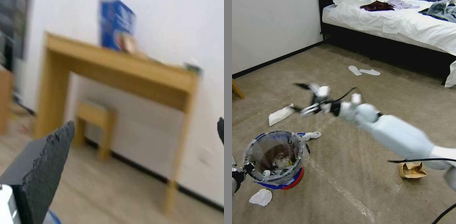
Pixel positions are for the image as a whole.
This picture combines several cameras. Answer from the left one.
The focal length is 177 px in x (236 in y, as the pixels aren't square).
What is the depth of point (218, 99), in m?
1.566
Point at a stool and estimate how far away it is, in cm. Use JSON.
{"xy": [96, 122], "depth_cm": 173.1}
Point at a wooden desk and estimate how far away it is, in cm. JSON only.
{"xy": [121, 69], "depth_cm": 137.0}
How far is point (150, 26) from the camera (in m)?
1.736
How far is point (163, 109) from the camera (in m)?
1.768
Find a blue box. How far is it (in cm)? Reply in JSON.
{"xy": [116, 24], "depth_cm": 144.9}
